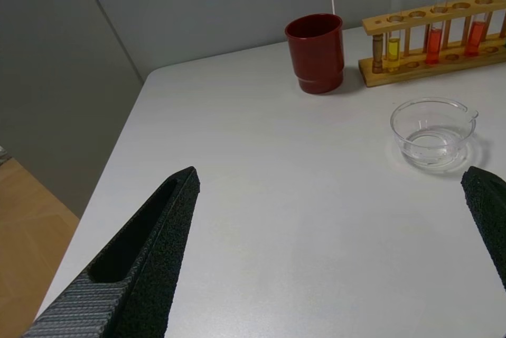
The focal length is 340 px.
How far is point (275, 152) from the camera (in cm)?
43.1
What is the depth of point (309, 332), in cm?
27.8
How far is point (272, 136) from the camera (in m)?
0.452
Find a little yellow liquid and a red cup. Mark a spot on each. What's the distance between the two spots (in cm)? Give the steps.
Little yellow liquid: pixel (393, 41), depth ≈ 47.2 cm
Red cup: pixel (311, 48), depth ≈ 45.4 cm
Gap across the image ≈ 11.6 cm
Depth gap = 47.2 − 45.4 = 1.8 cm
Distance = √(gap across the image² + depth gap²) = √(11.6² + 1.8²) = 11.7 cm
